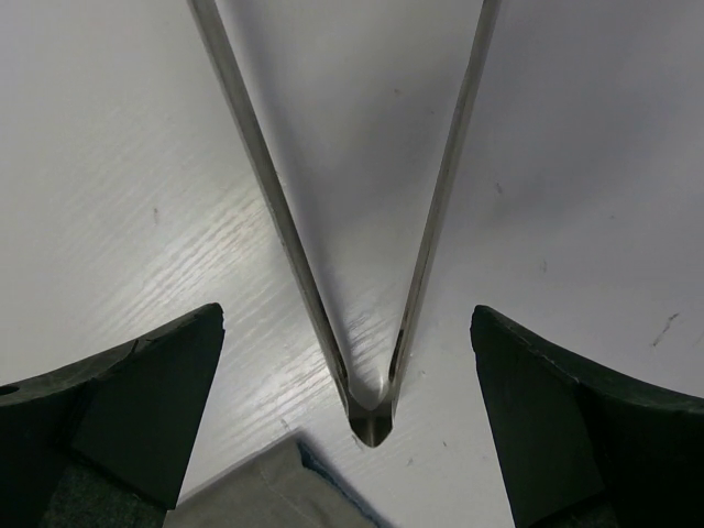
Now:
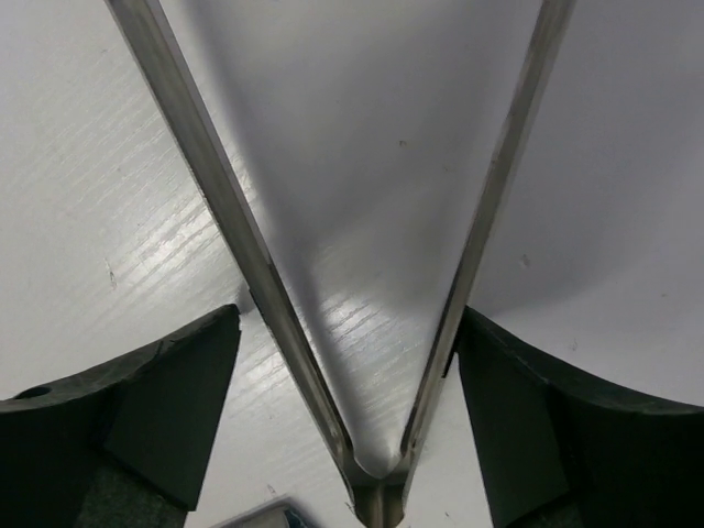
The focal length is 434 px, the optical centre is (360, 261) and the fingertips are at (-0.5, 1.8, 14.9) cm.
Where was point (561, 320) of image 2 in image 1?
[531, 243]
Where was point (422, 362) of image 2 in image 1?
[405, 294]
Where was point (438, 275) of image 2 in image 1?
[420, 211]
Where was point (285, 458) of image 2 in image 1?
[298, 389]
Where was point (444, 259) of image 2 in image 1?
[426, 195]
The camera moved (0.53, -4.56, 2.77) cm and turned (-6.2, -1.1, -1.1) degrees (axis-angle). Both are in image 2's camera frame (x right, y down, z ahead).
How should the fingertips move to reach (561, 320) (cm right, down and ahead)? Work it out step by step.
In image 1: (531, 243)
Lens distortion: small
Corrected for the turn = (531, 243) rotated by (6.2, 1.1, 1.1) degrees = (543, 199)
Shift in y = 199 − 320 = -121 px
Pixels from centre = 199 − 261 = -62 px
Depth = (focal length × move down − pixels from centre × move ahead) ÷ shift = (434 × (-4.56) − (-62) × 2.77) ÷ (-121) = (-1979.04 − (-171.74)) ÷ (-121) = -1807.3 ÷ (-121) = 14.9 cm
Right of the camera = (x − centre x) × depth ÷ focal length = (561 − 360) × 14.9 ÷ 434 = 6.9 cm
Down from the camera = (y − centre y) × depth ÷ focal length = (320 − 261) × 14.9 ÷ 434 = 2.0 cm
From the fingertips = (right, down, depth) − fingertips = (6.9, 2.0, 14.9) − (-0.5, 1.8, 14.9) = (7.4, 0.2, 0.0) cm
Would the fingertips close on that exact spot? no
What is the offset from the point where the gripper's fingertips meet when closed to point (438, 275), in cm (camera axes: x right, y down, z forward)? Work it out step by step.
In image 1: (420, 211)
Lens distortion: small
Corrected for the turn = (420, 211) rotated by (6.2, 1.1, 1.1) degrees = (431, 164)
Shift in y = 164 − 275 = -111 px
Pixels from centre = 164 − 261 = -97 px
Depth = (focal length × move down − pixels from centre × move ahead) ÷ shift = (434 × (-4.56) − (-97) × 2.77) ÷ (-111) = (-1979.04 − (-268.69)) ÷ (-111) = -1710.35 ÷ (-111) = 15.4 cm
Right of the camera = (x − centre x) × depth ÷ focal length = (438 − 360) × 15.4 ÷ 434 = 2.8 cm
Down from the camera = (y − centre y) × depth ÷ focal length = (275 − 261) × 15.4 ÷ 434 = 0.5 cm
From the fingertips = (right, down, depth) − fingertips = (2.8, 0.5, 15.4) − (-0.5, 1.8, 14.9) = (3.3, -1.3, 0.5) cm
Would the fingertips close on that exact spot? maybe
